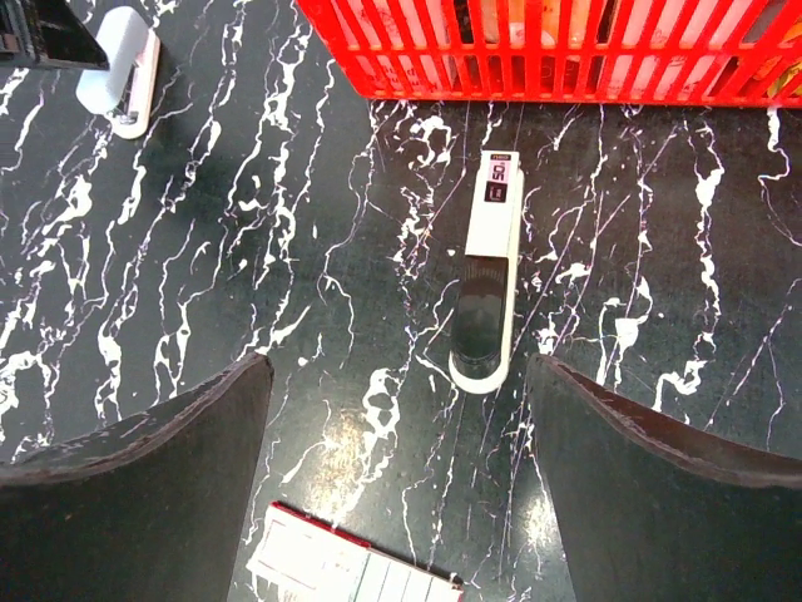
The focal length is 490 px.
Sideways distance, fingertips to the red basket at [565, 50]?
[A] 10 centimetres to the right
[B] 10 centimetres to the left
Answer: [A]
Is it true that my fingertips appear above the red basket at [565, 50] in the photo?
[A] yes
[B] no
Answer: [B]
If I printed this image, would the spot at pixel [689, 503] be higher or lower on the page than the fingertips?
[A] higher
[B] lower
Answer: [B]
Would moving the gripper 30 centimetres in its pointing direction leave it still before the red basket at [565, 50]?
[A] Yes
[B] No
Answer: [B]
